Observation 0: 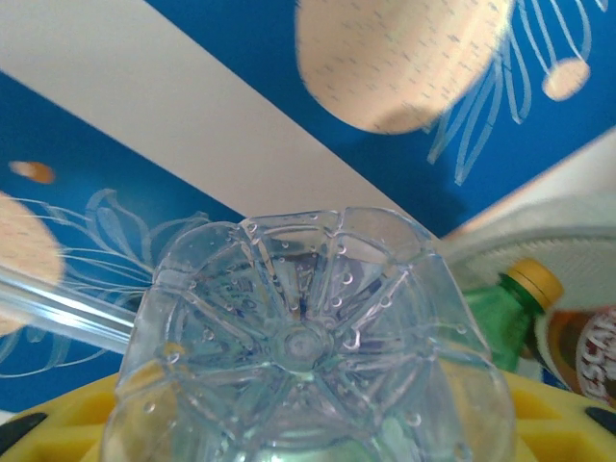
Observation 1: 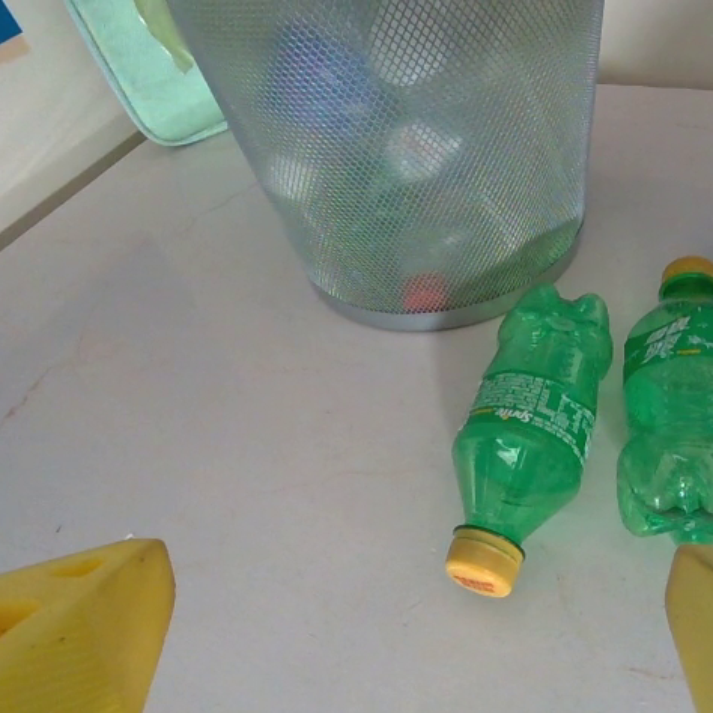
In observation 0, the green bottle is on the right.
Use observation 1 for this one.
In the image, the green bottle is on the right.
